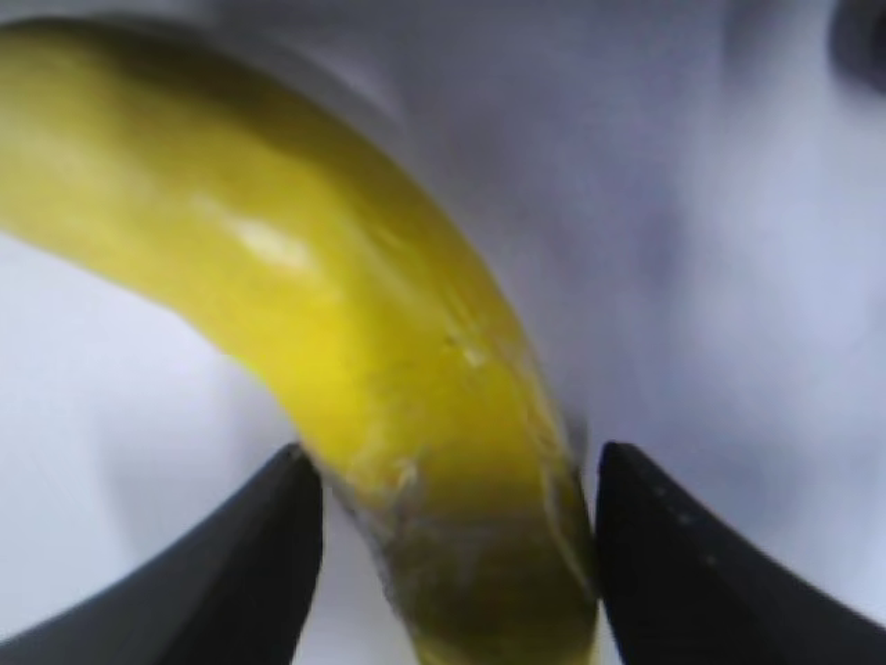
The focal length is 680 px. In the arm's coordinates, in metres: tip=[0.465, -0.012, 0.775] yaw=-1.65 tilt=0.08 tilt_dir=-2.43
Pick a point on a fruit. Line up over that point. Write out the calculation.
Fruit: pixel (375, 348)
Spot straight below the gripper: (458, 496)
Error right in the picture ≈ -0.012 m
Error up in the picture ≈ 0.039 m
Picture right, in the arm's axes = (cos(yaw), sin(yaw)) = (cos(-1.65), sin(-1.65)) = (-0.079, -0.997)
Picture up, in the arm's axes = (-sin(yaw), cos(yaw)) = (0.997, -0.079)
Move = error right × picture right + error up × picture up = -0.012 × (-0.079, -0.997) + 0.039 × (0.997, -0.079) = (0.040, 0.009) m
New position = tip + move = (0.465, -0.012) + (0.040, 0.009) = (0.505, -0.003) m
Distance to move = √(0.040² + 0.009²) = 0.041 m
Already lined up (within 0.02 m)? 0.041 ≥ 0.02, so no
